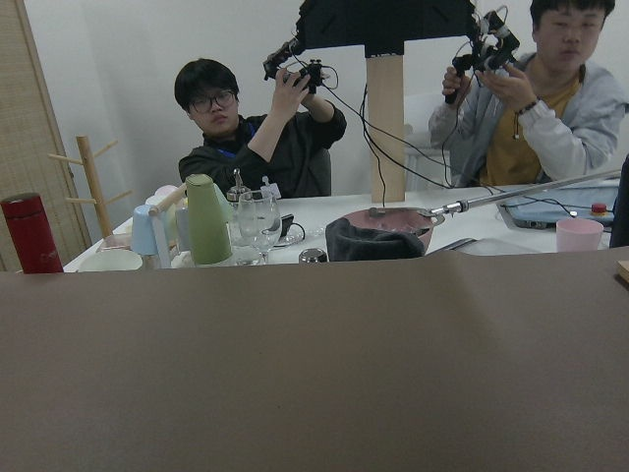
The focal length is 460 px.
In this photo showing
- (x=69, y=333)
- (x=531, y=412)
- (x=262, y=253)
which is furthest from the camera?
(x=262, y=253)

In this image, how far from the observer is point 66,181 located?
73.29 inches

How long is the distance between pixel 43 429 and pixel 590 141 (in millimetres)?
1393

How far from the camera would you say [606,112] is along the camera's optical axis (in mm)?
1271

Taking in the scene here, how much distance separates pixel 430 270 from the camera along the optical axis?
26.29 inches

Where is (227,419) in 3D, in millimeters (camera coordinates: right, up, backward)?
(-83, -172, -434)

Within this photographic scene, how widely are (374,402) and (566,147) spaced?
107.3 centimetres

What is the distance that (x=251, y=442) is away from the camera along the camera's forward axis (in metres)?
0.405

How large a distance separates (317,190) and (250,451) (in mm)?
1255

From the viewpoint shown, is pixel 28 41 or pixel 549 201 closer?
pixel 549 201

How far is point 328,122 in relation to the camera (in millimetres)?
1521

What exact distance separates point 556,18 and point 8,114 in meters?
1.773

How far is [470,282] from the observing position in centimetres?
62.7

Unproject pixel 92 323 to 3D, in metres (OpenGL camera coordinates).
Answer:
(-0.303, -0.115, -0.623)

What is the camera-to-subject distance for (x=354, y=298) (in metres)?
0.617

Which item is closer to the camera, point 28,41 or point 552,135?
point 552,135

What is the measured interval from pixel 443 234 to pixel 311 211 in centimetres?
39.0

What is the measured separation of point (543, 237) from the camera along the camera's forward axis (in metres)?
0.991

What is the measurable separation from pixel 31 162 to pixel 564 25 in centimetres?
180.9

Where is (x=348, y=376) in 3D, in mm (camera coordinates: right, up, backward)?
(35, -143, -476)

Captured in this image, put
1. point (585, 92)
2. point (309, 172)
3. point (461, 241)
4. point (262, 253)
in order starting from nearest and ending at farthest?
1. point (262, 253)
2. point (461, 241)
3. point (585, 92)
4. point (309, 172)

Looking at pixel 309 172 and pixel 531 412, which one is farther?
pixel 309 172

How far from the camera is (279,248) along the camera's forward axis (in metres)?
1.061
